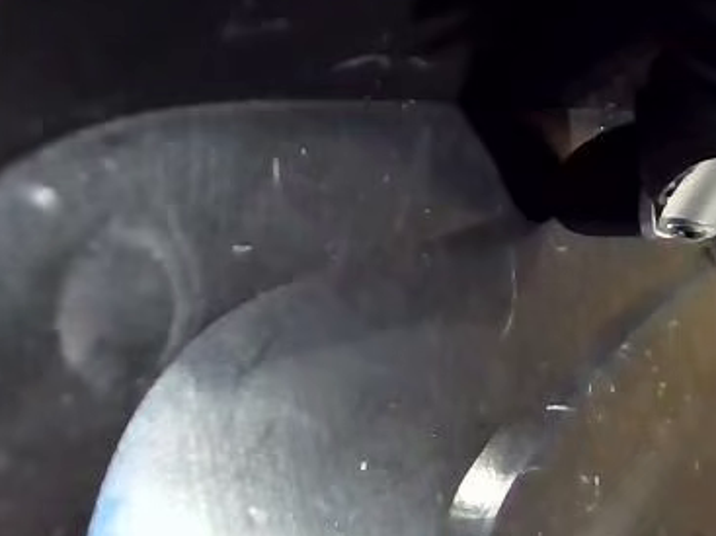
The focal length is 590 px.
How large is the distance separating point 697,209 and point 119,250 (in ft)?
0.254

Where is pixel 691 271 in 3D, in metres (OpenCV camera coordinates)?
(0.078, 0.001, 0.130)

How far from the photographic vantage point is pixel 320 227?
0.280 ft

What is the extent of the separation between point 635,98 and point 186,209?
6.6 cm

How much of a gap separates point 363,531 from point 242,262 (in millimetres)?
42

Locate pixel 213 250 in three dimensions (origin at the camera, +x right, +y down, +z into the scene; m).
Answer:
(-0.019, -0.002, 0.079)

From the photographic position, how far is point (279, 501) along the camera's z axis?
8.1 cm

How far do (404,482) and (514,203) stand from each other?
0.162 ft

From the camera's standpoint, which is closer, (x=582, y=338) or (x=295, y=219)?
(x=295, y=219)

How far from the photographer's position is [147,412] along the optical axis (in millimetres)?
76

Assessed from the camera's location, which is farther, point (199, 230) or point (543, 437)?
point (543, 437)

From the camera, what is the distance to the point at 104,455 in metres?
0.073

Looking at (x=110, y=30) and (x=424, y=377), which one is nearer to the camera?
(x=110, y=30)

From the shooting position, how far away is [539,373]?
0.346ft

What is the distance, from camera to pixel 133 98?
0.241 ft

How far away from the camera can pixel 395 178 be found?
90mm

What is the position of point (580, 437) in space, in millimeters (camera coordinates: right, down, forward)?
(43, 33, 112)

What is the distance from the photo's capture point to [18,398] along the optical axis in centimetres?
7.0

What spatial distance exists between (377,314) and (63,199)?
0.043 meters

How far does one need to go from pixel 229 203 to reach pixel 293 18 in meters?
0.025

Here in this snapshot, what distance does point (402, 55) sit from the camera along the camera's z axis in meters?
0.084
